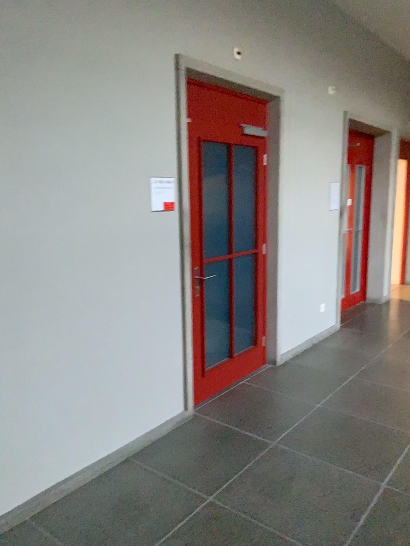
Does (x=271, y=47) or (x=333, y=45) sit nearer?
(x=271, y=47)

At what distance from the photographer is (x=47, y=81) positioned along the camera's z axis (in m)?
2.21

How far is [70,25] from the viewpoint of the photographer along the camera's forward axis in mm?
2293

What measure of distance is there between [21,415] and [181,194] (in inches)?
65.2

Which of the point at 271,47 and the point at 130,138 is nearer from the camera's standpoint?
the point at 130,138

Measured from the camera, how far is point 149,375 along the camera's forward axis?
3.00 metres

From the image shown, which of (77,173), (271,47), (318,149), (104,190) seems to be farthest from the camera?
(318,149)

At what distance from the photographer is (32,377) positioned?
2.29 metres

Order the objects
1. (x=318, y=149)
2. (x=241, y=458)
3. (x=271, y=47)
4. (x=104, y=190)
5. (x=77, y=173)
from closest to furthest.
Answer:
1. (x=77, y=173)
2. (x=104, y=190)
3. (x=241, y=458)
4. (x=271, y=47)
5. (x=318, y=149)

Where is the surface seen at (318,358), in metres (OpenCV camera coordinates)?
(1.13, 0.91, 4.49)

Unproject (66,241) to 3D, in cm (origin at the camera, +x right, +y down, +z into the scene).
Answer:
(-72, -14, 238)

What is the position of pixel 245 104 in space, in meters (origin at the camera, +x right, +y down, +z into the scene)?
(0.34, -1.33, 3.72)

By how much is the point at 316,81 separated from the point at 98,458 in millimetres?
4011

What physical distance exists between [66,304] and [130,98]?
1248mm

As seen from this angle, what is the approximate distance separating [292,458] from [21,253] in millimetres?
1982

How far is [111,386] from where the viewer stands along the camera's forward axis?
2719 mm

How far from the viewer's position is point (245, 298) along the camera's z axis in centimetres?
433

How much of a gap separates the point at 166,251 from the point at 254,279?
140cm

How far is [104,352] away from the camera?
8.71 feet

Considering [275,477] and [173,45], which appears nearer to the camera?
[275,477]

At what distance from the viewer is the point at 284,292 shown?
443cm

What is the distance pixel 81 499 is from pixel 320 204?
372 cm

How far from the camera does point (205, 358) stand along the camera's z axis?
430 cm
